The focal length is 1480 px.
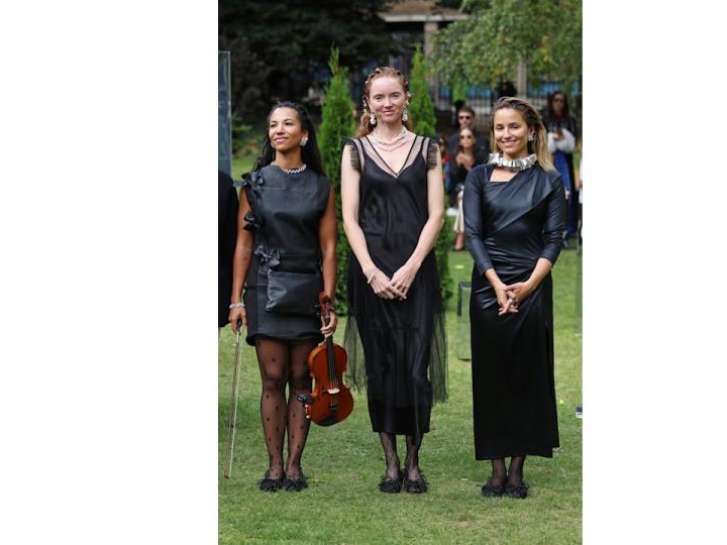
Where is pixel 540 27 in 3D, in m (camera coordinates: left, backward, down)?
(-2.63, -21.97, -3.64)

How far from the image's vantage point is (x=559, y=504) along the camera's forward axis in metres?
7.23

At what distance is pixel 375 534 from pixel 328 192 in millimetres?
1671

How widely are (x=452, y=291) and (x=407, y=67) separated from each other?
1839 cm

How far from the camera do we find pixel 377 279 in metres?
7.19

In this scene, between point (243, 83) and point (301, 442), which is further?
point (243, 83)

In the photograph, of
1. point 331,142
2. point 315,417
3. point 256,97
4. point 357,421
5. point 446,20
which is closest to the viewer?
point 315,417

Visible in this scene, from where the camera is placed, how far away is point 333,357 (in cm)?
714

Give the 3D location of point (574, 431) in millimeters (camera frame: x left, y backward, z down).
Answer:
(-1262, -8862, 954)

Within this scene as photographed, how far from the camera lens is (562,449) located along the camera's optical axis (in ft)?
27.4

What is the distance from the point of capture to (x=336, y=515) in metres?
6.99

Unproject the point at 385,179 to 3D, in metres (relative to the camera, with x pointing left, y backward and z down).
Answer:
(-0.11, -7.19, -0.45)

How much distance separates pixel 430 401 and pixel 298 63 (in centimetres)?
2363

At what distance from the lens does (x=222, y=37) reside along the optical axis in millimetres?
28763

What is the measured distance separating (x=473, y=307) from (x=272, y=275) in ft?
3.26

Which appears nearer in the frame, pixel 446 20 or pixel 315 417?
pixel 315 417

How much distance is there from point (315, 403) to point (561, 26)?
15.5m

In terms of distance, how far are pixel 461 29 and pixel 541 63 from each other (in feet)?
16.6

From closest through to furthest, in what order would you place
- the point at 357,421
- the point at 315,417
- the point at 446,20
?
1. the point at 315,417
2. the point at 357,421
3. the point at 446,20

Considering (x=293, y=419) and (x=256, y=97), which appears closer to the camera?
(x=293, y=419)

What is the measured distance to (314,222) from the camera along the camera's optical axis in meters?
7.19

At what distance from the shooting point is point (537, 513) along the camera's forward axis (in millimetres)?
7052

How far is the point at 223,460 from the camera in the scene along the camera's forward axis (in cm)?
812
